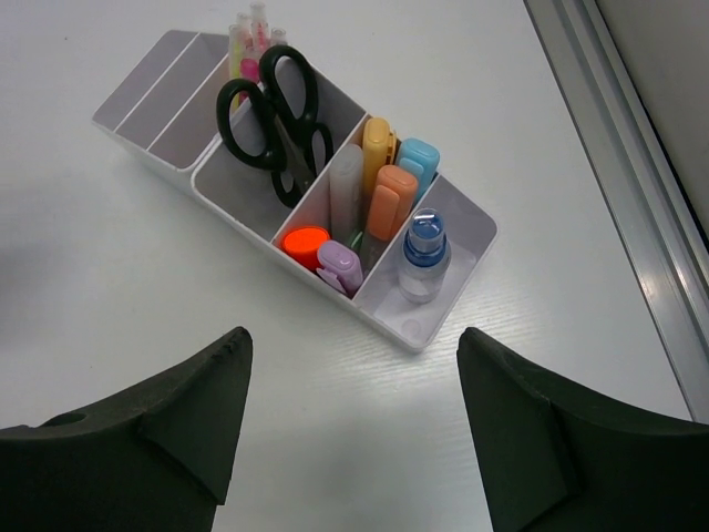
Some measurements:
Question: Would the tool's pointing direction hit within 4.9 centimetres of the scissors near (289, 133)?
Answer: Yes

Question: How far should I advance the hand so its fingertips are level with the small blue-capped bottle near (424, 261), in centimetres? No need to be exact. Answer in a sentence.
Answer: Moving straight along its axis, the tool tip reaches the level of the small blue-capped bottle near (424, 261) after 7 centimetres.

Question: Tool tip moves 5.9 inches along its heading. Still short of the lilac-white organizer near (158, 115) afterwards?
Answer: Yes

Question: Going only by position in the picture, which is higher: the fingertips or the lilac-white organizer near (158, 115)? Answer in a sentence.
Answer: In the picture, the lilac-white organizer near (158, 115) appears higher than the fingertips.

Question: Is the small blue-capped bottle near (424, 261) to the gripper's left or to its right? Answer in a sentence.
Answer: Aligning the TCP with the small blue-capped bottle near (424, 261) requires a shift to the right.

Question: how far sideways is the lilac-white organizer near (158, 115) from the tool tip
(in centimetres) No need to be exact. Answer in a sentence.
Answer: The lateral offset of the lilac-white organizer near (158, 115) from the gripper fingertips is 13 centimetres to the left.

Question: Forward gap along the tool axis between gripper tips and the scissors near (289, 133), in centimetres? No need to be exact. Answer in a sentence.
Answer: In the gripper's forward direction, the gap from the tips to the scissors near (289, 133) measures 14 centimetres.

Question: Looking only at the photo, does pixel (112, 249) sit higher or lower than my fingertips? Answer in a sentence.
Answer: Pixel (112, 249) is higher in the photo.

